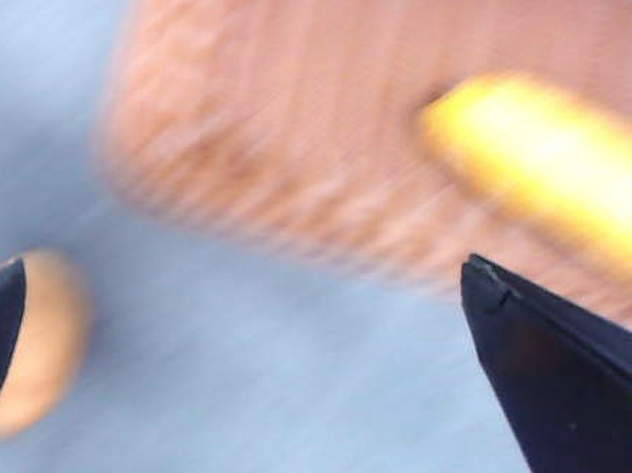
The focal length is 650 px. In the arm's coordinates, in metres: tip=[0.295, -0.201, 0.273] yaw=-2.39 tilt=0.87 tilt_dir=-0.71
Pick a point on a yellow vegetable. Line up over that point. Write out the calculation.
Yellow vegetable: at (564, 165)
Where the gripper would land: (305, 422)
Gap right in the image ≈ 0.132 m
Gap up in the image ≈ 0.102 m
Image right, in the arm's axes = (cos(yaw), sin(yaw)) = (cos(-2.39), sin(-2.39)) = (-0.731, -0.683)
Image up, in the arm's axes = (-sin(yaw), cos(yaw)) = (0.683, -0.731)
Move = gap right · image right + gap up · image up = 0.132 · (-0.731, -0.683) + 0.102 · (0.683, -0.731) = (-0.027, -0.165) m
Goal = tip + move = (0.295, -0.201) + (-0.027, -0.165) = (0.268, -0.366) m
Distance to move = √((-0.027)² + (-0.165)²) = 0.167 m
Lined up before the move (within 0.02 m)? 0.167 ≥ 0.02, so no
